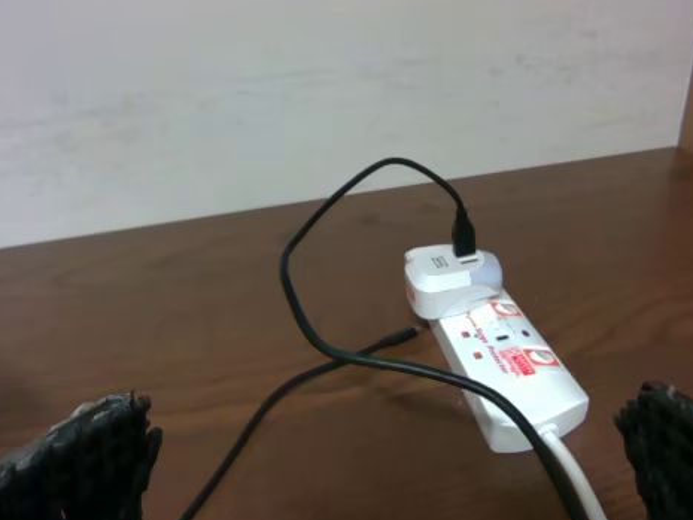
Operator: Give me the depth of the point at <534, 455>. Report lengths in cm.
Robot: 26.7 cm
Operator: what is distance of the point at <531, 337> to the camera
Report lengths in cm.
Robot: 30.8 cm
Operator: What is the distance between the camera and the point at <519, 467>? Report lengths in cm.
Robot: 26.3 cm
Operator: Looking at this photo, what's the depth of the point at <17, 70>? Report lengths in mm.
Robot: 505 mm
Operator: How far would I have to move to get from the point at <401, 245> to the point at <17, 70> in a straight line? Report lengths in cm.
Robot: 42.6 cm
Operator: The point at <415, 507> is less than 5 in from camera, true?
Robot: no
